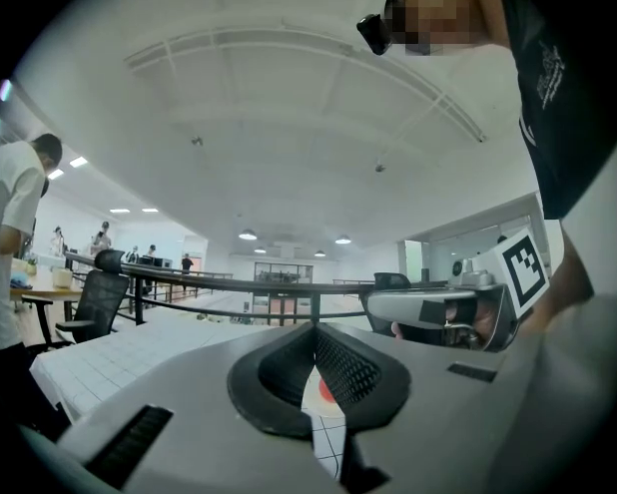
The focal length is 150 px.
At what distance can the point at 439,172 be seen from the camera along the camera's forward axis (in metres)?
2.594

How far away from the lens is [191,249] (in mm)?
4474

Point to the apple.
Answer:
(324,390)

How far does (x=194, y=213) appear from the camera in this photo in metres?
3.388

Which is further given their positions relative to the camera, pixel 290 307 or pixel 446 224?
pixel 290 307

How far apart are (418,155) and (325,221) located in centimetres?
369.7

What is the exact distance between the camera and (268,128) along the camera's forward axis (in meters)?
2.227

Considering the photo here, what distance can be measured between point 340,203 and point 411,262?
3.083 meters

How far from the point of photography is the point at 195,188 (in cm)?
309.2

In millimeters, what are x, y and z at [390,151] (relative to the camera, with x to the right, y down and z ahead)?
(1663, -1967, 2527)

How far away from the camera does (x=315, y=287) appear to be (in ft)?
3.433

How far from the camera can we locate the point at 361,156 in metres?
2.779

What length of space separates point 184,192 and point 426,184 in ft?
18.834

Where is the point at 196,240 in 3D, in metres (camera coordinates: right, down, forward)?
(-3.907, -0.248, 4.576)

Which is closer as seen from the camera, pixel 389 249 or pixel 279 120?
pixel 279 120

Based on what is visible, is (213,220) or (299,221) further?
(299,221)

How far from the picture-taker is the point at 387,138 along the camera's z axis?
2246 millimetres

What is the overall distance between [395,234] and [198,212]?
5522 mm
